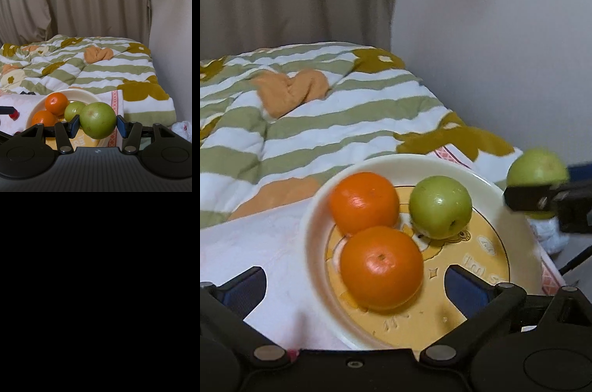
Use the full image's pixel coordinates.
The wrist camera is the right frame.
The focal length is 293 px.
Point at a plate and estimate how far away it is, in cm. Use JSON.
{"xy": [316, 204], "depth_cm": 23.4}
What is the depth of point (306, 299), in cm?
21.7
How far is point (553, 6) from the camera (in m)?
0.44
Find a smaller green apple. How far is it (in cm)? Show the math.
Pixel: (441, 206)
Edges: (440, 175), (440, 240)
Size in pixels = 240 - 175 = 65 px
Physical size: about 5.4 cm
Distance from the camera = focal length * physical size / size in pixels = 293 * 5.4 / 65 = 24.3 cm
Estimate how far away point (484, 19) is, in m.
0.66
